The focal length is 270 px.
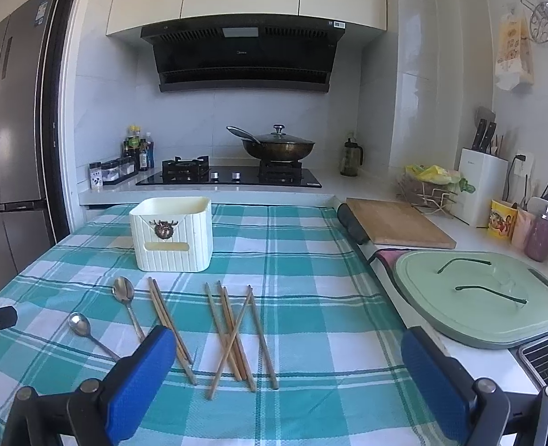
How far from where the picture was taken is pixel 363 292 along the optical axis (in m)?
0.48

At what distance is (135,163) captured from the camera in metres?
1.30

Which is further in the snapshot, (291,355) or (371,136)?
(371,136)

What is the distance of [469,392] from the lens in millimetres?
55

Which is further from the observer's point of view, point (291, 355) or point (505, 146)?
point (505, 146)

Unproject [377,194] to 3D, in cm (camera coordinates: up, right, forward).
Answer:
(11.4, 39.5, 99.9)

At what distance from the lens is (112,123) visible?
1143 millimetres

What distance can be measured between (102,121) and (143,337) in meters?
1.14

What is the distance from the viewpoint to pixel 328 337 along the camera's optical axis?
0.38m

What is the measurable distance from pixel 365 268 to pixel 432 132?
2.458 feet

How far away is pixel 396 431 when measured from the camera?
8.35 inches

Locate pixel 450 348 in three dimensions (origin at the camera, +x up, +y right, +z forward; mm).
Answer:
(-152, 219, 261)

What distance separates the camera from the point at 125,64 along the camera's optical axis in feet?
3.71

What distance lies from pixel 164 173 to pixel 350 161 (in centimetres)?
90.3

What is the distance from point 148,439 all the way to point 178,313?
0.23m

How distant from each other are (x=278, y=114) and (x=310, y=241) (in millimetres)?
944

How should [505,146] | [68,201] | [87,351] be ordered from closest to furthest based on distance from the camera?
[87,351], [505,146], [68,201]

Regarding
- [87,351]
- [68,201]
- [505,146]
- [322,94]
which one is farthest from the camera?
[322,94]

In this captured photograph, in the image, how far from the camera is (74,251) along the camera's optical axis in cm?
58.4

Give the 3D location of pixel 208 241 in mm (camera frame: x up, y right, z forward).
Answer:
(-38, -136, 557)

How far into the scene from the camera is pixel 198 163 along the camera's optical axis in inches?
46.24

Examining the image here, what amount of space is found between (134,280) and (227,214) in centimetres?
42.8
